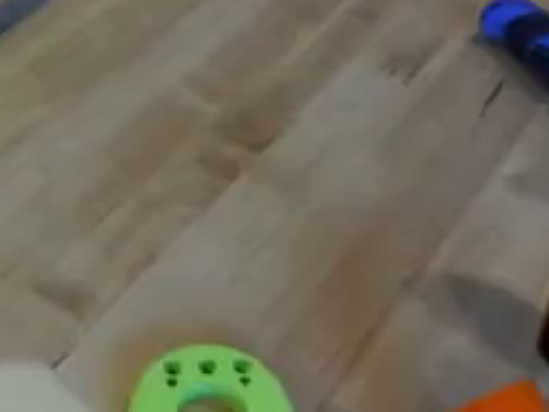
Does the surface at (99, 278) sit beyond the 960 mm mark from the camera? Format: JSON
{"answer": false}

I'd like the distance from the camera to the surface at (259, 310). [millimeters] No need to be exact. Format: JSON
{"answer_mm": 473}

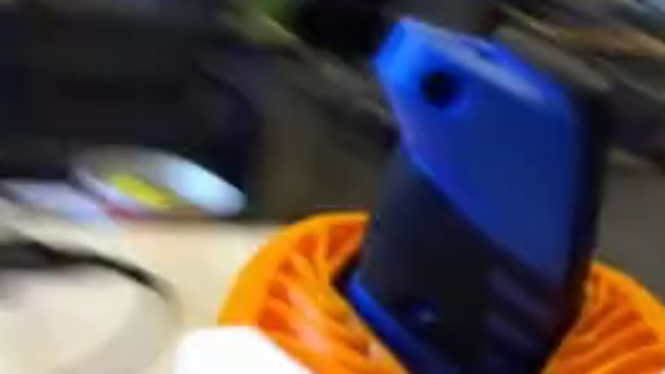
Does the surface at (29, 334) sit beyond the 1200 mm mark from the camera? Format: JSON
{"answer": false}

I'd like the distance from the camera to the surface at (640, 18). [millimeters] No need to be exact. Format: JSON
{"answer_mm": 5099}

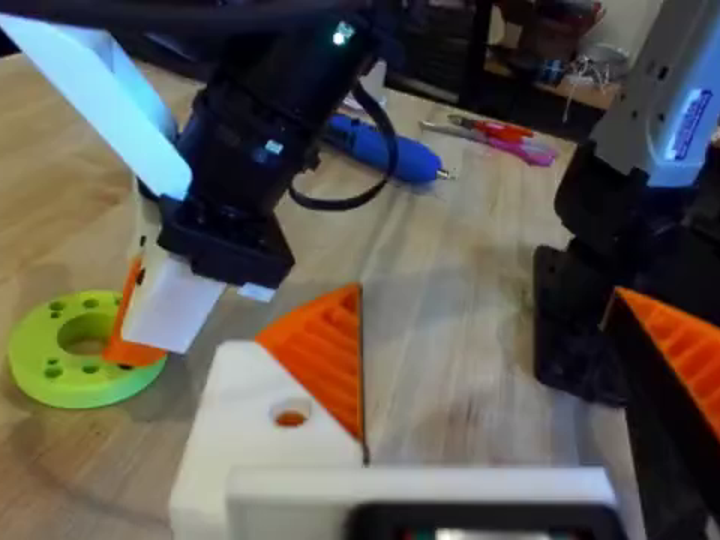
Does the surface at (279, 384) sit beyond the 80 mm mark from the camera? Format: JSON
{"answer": true}

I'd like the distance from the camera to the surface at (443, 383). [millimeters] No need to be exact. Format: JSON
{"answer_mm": 392}

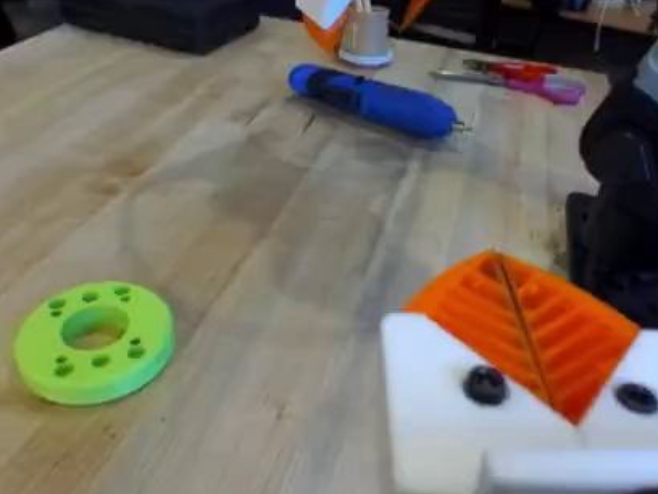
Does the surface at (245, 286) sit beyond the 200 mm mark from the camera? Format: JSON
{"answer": true}

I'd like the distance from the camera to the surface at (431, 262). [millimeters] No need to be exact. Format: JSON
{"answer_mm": 465}

